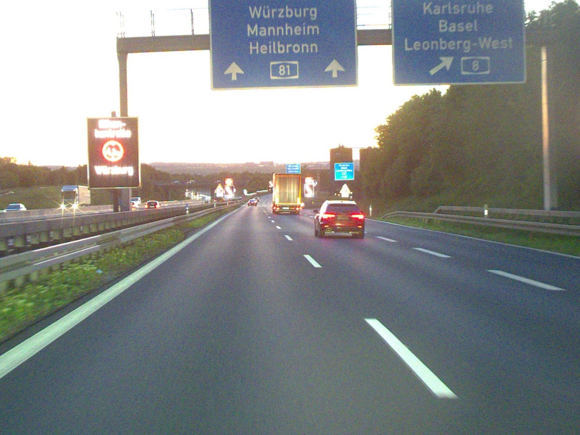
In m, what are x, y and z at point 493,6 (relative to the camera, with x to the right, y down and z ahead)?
(7.58, -7.80, 46.55)

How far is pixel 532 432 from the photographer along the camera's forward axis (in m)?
8.31

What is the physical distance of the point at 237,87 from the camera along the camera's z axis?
152ft

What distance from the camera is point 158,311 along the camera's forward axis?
17039mm

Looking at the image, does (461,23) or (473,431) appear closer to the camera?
(473,431)

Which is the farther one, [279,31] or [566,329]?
[279,31]

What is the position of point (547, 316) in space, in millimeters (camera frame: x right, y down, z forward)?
(3428, 1310, 16724)

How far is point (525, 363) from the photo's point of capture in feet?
39.1

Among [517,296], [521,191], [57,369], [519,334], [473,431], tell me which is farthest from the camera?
[521,191]

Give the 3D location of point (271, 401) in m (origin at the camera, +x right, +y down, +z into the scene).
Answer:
(-0.14, 1.39, 9.53)

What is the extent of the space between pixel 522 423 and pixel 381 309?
8684 millimetres

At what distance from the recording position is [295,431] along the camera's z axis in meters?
8.30

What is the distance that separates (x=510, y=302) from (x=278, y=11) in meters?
29.3

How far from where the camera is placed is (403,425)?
8.53 meters

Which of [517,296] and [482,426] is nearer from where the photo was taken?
[482,426]

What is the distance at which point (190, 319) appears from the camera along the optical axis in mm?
15726

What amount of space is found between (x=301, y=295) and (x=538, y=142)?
1840 inches

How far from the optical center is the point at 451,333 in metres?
14.3

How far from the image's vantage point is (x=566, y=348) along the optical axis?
12.9m

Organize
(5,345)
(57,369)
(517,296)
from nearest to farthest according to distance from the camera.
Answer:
(57,369) → (5,345) → (517,296)

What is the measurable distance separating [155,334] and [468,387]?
493 cm

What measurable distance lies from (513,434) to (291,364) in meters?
3.56

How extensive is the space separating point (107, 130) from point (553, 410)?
34.6 meters
